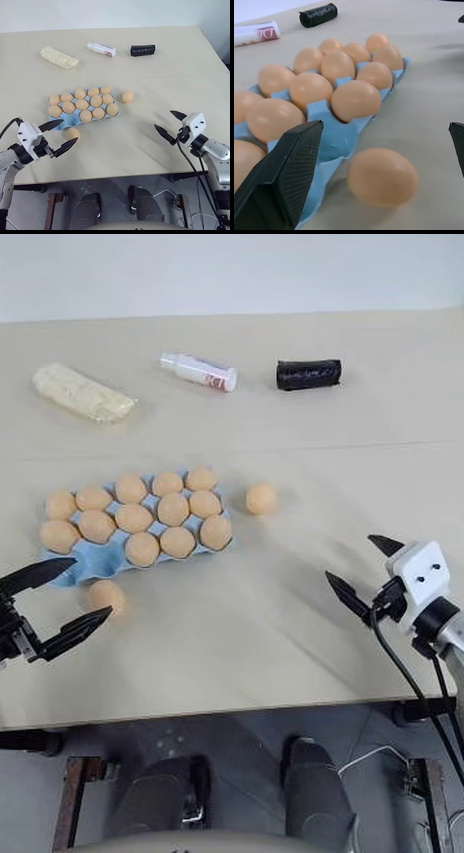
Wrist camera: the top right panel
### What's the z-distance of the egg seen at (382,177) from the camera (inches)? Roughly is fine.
5in

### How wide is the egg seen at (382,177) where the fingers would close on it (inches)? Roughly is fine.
2in

